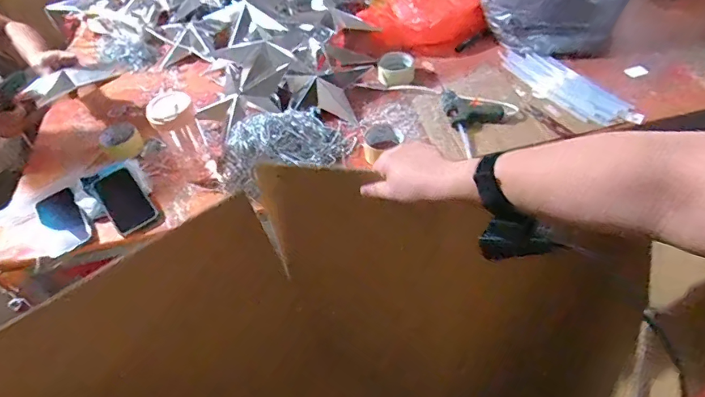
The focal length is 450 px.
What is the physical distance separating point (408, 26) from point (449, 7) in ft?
0.55

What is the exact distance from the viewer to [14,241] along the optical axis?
0.93 metres

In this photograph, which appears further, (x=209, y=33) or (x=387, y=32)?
(x=387, y=32)

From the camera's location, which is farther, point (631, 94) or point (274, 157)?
point (631, 94)

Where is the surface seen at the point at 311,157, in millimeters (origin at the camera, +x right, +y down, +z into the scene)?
(-81, -81, 900)

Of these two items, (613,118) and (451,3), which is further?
(451,3)

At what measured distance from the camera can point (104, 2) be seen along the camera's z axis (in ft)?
4.57

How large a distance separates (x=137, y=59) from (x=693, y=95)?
136.9 cm

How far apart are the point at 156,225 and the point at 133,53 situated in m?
0.62

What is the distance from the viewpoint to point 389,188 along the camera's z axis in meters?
0.55

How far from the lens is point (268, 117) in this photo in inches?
35.71

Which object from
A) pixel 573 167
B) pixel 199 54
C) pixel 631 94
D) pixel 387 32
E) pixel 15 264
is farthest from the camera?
pixel 387 32

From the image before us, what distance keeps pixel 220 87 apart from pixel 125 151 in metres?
0.26

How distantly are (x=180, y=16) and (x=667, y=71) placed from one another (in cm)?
125.3

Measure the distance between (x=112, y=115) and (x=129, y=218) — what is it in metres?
0.38

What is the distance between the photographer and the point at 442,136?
935 mm

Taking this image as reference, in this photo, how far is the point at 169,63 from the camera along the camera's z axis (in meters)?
1.22

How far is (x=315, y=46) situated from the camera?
108.2 cm

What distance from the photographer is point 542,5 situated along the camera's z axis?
1.05 metres

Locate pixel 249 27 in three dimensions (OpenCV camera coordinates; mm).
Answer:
(-266, -440, 1161)

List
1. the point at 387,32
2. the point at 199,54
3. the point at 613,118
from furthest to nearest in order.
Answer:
the point at 387,32 → the point at 199,54 → the point at 613,118

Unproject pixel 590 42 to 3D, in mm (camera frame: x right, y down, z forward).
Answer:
(546, -359, 1036)

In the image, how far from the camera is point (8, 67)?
126.0 cm
